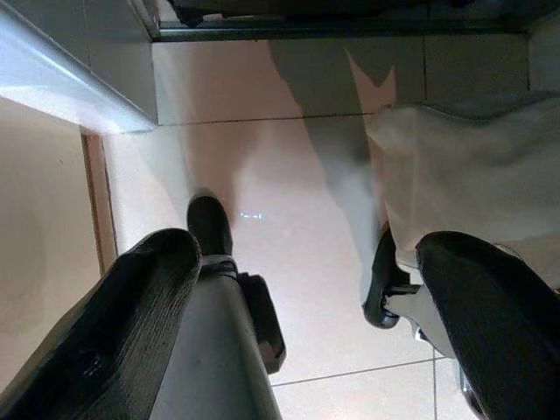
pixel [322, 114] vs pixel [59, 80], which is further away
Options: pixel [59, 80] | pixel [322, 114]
pixel [322, 114]
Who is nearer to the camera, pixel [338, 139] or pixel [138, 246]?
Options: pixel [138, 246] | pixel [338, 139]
pixel [138, 246]
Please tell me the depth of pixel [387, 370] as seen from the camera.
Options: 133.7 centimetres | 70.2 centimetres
70.2 centimetres
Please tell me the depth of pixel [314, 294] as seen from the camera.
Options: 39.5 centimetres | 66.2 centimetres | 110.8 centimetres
66.2 centimetres
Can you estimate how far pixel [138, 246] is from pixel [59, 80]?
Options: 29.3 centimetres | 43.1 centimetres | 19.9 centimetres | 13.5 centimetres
29.3 centimetres
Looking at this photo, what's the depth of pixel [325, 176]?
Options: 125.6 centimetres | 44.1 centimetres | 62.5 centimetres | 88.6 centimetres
62.5 centimetres
